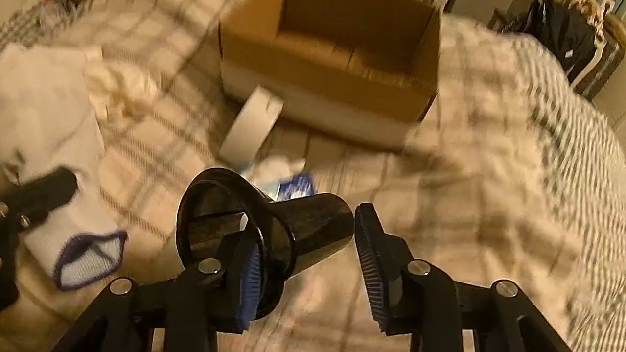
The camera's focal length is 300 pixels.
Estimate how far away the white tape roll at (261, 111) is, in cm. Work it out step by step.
True span ≈ 3.4 cm
Edges: (235, 120), (265, 138)
Span in pixels = √((265 − 235)² + (138 − 120)²) = 35 px
Depth = focal length × true span ÷ span in pixels = 300 × 3.4 ÷ 35 = 29.1 cm
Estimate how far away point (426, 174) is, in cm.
27.3
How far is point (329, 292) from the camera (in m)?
0.196
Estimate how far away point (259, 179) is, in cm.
27.0
